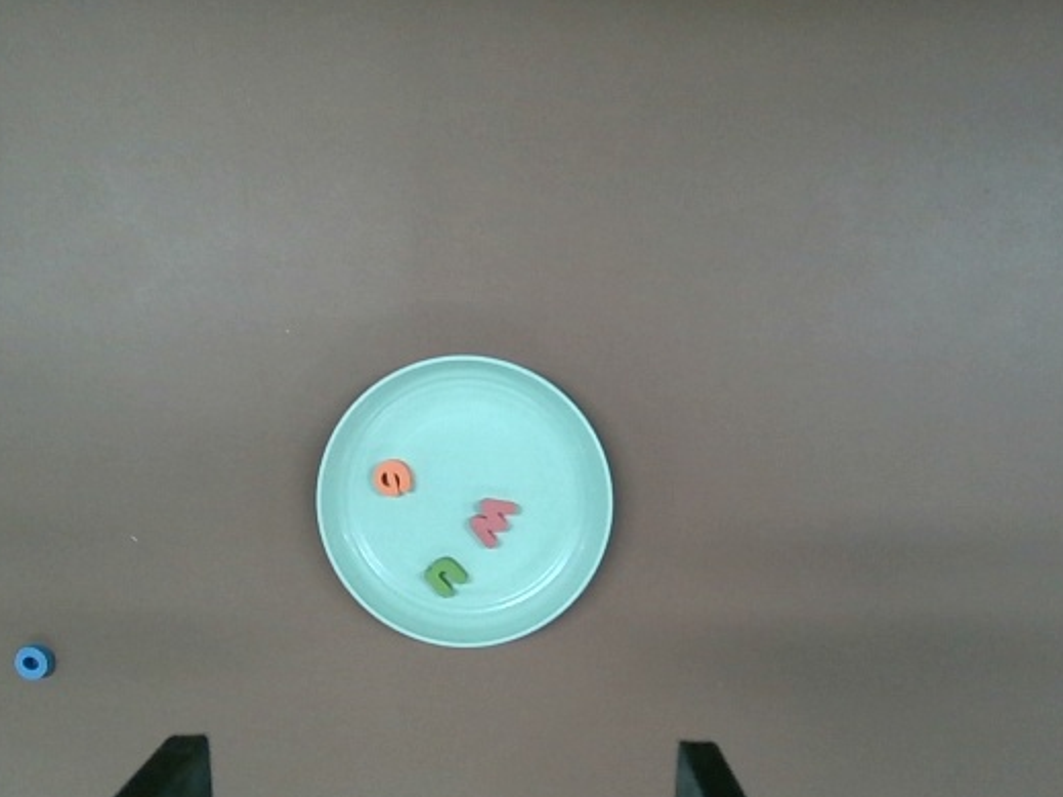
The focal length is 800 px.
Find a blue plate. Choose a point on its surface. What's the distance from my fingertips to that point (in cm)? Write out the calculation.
Where the fingertips would meet: pixel (450, 759), depth ≈ 16.4 cm
Blue plate: pixel (482, 427), depth ≈ 54.2 cm
Forward = object depth - fingertip depth = 54.2 - 16.4 = 37.8 cm
Right of the fingertips ≈ -0.3 cm
Down from the fingertips ≈ -8.9 cm
Distance = sqrt(forward^2 + right^2 + down^2) = sqrt(37.8^2 + (-0.3)^2 + (-8.9)^2) = 38.8 cm
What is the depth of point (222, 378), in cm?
55.0
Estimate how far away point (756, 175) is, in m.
0.515
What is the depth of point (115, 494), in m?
0.566
